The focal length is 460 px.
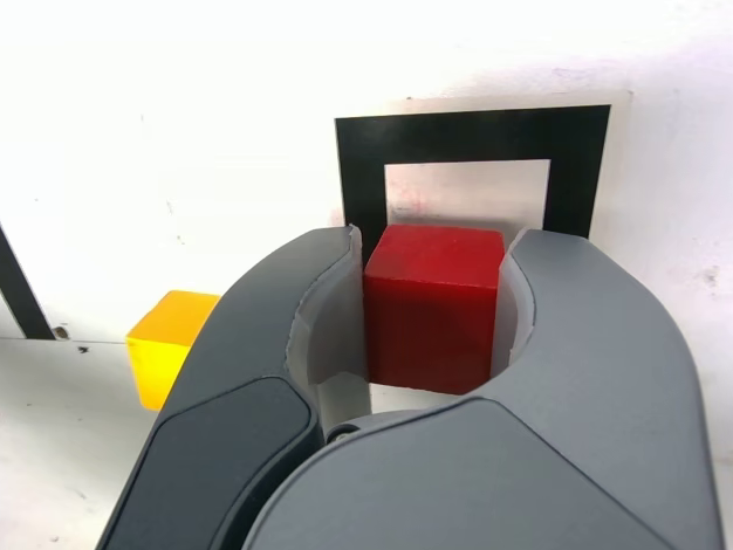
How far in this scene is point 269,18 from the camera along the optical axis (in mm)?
159

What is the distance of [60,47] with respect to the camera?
17.3 centimetres

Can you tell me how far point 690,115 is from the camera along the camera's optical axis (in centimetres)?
15.6

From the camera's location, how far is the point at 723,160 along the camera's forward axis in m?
0.161

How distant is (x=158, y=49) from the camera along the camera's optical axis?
0.169m

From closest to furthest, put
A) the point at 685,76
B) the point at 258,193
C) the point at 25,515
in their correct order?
the point at 685,76 → the point at 258,193 → the point at 25,515

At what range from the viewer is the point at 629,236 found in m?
0.179

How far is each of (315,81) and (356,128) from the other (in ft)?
0.073

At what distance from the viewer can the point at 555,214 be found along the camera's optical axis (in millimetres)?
178

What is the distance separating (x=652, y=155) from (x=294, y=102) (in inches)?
5.19

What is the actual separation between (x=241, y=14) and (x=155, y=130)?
0.193 ft

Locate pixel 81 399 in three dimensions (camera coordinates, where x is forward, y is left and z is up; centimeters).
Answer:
(27.0, 17.1, -7.5)

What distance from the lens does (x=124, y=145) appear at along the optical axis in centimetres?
18.9

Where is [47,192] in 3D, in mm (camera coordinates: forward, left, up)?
(204, 145, 38)

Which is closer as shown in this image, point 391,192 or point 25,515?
point 391,192

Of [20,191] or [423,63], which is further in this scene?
[20,191]

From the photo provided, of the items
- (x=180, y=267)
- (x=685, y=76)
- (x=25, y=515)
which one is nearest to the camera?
(x=685, y=76)

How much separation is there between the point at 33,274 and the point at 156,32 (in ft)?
0.469

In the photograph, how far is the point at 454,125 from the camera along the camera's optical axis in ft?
0.550

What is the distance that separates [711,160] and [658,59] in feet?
0.138

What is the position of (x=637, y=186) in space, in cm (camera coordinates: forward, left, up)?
(16.9, -10.0, 3.3)

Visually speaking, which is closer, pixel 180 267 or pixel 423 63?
pixel 423 63

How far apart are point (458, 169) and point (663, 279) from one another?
0.313 ft
